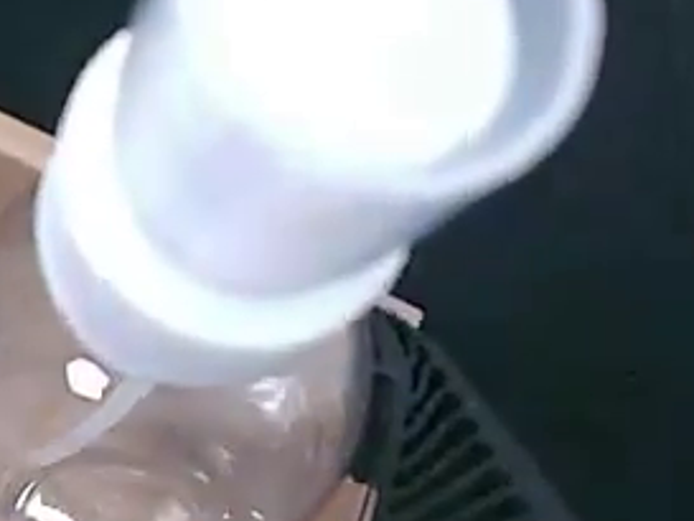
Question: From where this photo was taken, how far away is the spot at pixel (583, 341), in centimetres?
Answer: 21.7 centimetres

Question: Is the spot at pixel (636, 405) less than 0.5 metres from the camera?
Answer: yes

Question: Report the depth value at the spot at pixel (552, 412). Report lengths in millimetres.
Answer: 209 millimetres

